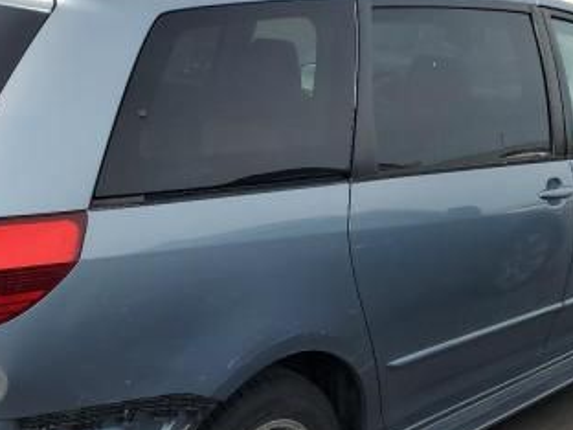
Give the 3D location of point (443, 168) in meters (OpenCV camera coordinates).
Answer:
(0.49, -0.15, 3.04)

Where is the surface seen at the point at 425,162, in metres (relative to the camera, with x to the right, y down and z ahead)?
(0.43, -0.16, 2.99)

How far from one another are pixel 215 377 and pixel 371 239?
671 mm

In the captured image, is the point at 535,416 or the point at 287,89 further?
the point at 535,416

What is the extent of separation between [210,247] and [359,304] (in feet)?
1.95

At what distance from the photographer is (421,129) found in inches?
119

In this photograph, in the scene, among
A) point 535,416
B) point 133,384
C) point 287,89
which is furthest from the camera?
point 535,416

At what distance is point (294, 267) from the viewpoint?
2486 millimetres

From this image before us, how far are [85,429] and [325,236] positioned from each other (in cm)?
85

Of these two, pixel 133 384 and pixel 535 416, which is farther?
pixel 535 416

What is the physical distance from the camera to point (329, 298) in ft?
8.51

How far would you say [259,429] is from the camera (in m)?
2.52

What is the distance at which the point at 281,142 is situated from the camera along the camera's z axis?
2.58 m

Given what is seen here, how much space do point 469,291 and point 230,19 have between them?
1.23m

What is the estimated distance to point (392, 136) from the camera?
2.90 metres

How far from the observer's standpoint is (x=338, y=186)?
2667 millimetres

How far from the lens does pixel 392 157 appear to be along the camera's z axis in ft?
9.43

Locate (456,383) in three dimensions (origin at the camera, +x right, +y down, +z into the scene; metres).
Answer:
(0.57, 0.57, 3.23)

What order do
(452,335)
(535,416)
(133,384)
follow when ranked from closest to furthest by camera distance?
1. (133,384)
2. (452,335)
3. (535,416)

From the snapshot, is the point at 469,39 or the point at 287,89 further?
the point at 469,39

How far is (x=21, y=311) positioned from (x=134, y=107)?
57cm

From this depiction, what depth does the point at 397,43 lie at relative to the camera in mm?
2972

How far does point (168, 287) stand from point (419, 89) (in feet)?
4.13
